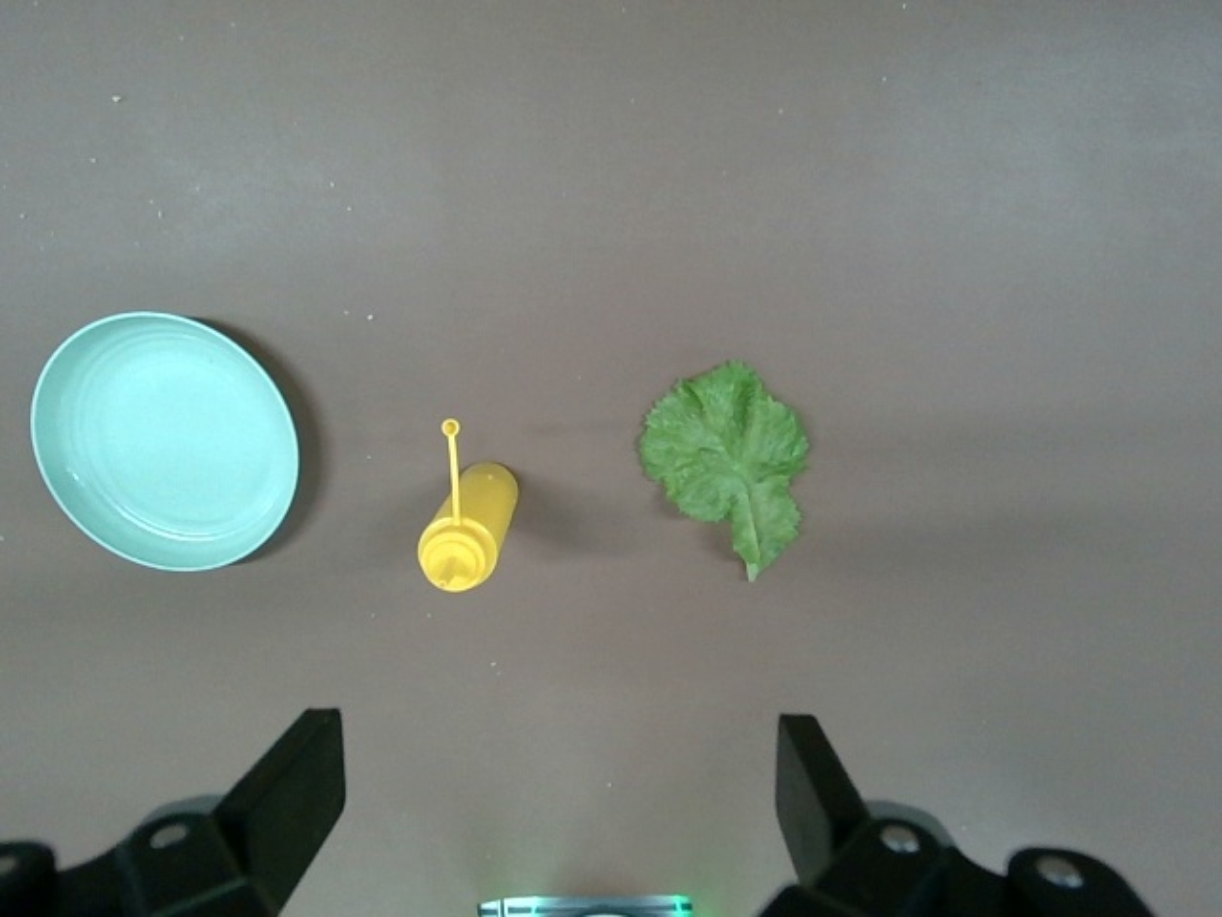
**which is bigger, the lettuce leaf or the mint-green plate at x=163, y=434, in real life?
A) the lettuce leaf
B) the mint-green plate**
B) the mint-green plate

**Could you check if the lettuce leaf is to the left or right of the mint-green plate at x=163, y=434 in this image?
A) left
B) right**
B) right

**Left or right: which way does the lettuce leaf travel to reach the yellow squeeze bottle in this shot?
A) left
B) right**
A) left

